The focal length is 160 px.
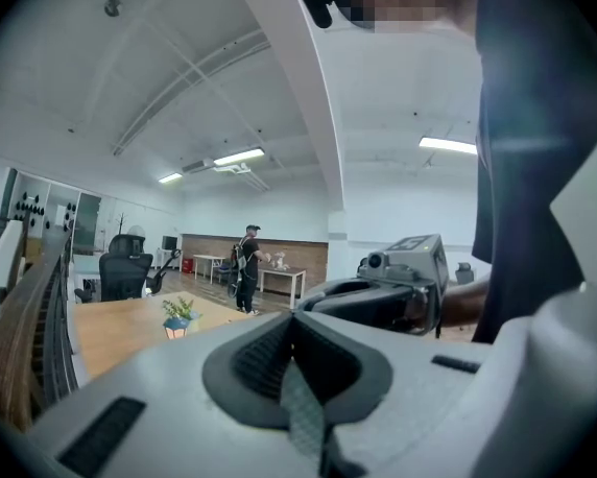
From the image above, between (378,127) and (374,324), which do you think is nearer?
(374,324)

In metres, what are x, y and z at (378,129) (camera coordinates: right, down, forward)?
(1.462, -1.963, 2.331)

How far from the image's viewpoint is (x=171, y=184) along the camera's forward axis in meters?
4.302

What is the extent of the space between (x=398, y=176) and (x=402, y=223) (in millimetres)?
1134

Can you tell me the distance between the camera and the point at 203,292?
123.71 inches

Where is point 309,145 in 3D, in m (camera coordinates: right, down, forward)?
(0.236, -1.929, 2.949)

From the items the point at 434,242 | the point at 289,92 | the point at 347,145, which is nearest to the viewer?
the point at 434,242

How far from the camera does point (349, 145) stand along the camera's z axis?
9.493 feet

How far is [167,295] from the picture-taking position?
885mm

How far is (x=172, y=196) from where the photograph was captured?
4.393m

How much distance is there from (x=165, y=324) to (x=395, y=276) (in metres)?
0.559

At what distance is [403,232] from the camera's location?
3192mm

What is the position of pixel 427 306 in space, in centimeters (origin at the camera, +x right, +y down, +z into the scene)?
(12.7, 6.7, 12.5)

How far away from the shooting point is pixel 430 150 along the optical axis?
2.495 m

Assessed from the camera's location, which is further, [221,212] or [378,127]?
[221,212]

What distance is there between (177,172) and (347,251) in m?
4.485

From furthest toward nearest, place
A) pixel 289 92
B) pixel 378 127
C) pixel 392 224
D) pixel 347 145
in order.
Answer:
pixel 392 224 > pixel 347 145 > pixel 378 127 > pixel 289 92

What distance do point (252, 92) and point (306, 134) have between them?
1.231m

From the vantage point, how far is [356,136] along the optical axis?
259.2cm

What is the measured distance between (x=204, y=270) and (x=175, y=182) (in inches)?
123.68

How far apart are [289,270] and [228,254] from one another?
2.097 m

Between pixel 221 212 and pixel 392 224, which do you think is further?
pixel 221 212

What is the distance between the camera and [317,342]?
3.27 inches
